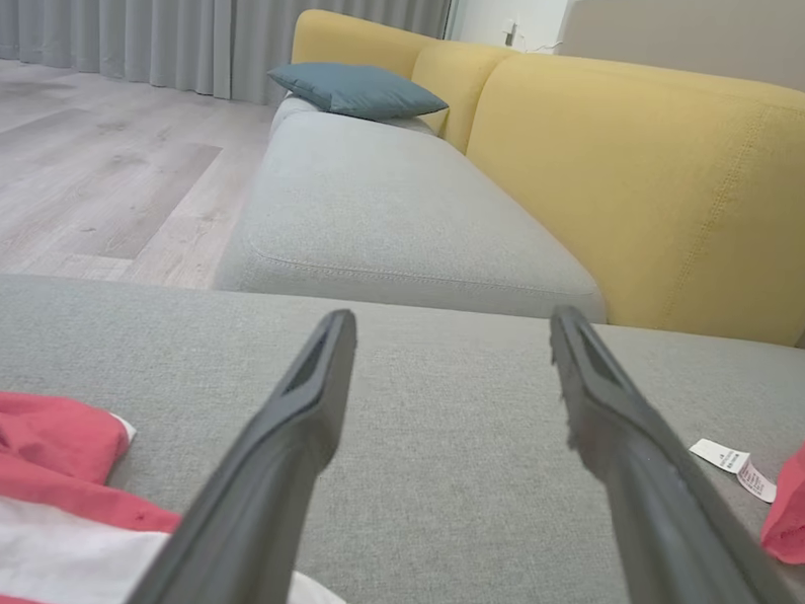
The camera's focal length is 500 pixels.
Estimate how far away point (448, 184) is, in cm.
100.5
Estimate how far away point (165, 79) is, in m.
3.217
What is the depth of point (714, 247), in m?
0.679
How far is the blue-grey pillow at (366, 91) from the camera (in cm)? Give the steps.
Physical span ≈ 58.5 cm
Edges: (277, 82), (442, 100)
Span in pixels = √((442 − 277)² + (100 − 82)²) = 166 px
Distance = focal length × physical span ÷ span in pixels = 500 × 58.5 ÷ 166 = 176.2 cm
